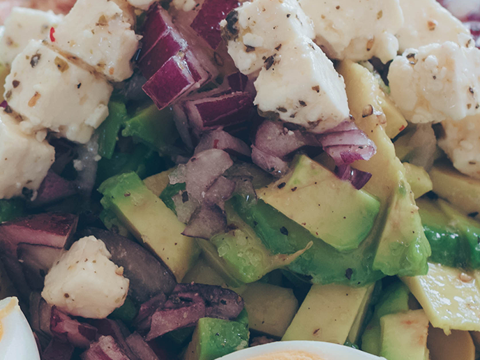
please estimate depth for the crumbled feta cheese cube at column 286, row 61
23.5 cm
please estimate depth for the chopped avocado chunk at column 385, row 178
24.3 cm
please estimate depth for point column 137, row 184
25.1 cm
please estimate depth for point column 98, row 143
25.5 cm
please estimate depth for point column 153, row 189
25.1 cm
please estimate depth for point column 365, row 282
24.3 cm
